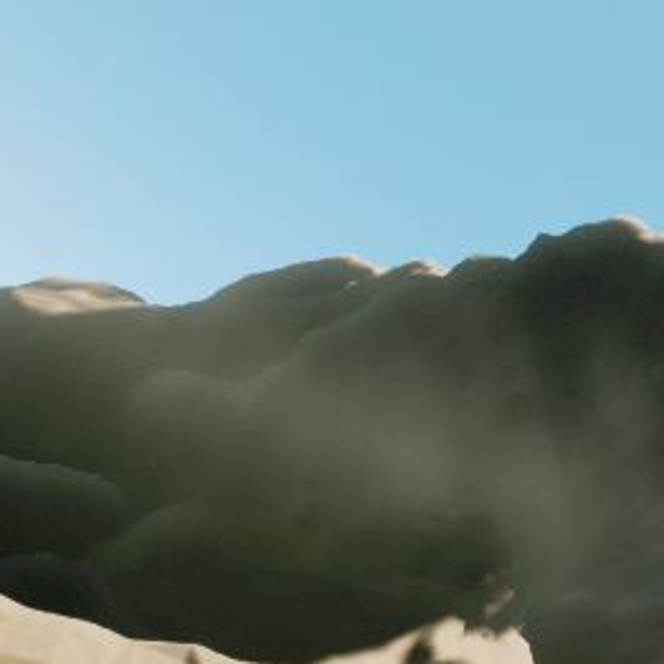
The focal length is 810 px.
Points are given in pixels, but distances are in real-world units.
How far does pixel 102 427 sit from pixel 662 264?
24152 millimetres

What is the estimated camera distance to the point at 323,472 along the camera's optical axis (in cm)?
3006

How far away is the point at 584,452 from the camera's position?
98.6 feet

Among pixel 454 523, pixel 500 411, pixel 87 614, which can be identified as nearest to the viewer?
pixel 87 614

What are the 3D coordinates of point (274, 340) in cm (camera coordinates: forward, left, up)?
(4388, 264, -78)

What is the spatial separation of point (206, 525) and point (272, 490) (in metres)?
3.44

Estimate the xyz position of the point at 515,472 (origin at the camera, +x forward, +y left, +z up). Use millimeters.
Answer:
(28445, -6700, -5126)

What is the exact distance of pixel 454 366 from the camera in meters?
30.0

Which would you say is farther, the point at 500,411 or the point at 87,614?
the point at 500,411

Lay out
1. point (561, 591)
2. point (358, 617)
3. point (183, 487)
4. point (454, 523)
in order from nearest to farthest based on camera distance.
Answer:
point (358, 617), point (454, 523), point (183, 487), point (561, 591)

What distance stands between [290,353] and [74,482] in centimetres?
1562

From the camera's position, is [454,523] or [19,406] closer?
[454,523]

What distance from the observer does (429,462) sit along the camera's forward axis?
2853 cm

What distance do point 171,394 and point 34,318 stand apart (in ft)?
35.7

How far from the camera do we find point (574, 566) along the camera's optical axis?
3370 centimetres

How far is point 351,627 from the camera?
2222cm

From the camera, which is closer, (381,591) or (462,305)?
(381,591)

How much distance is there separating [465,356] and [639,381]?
8256mm

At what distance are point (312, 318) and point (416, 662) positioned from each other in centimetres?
2369

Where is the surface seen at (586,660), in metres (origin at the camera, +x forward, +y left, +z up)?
(34.69, -11.87, -15.35)

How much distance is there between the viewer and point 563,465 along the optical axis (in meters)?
28.9

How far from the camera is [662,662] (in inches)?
1487

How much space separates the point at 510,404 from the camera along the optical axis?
2861cm
